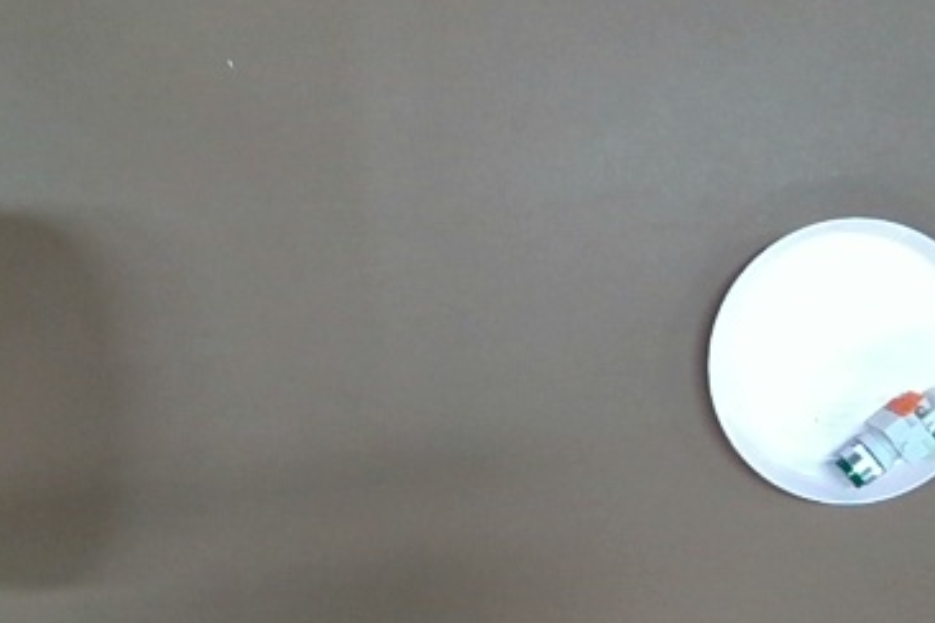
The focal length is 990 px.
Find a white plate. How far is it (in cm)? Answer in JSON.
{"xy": [854, 315], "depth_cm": 64.1}
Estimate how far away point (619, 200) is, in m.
0.641
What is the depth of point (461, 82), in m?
0.634
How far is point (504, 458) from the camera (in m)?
0.662
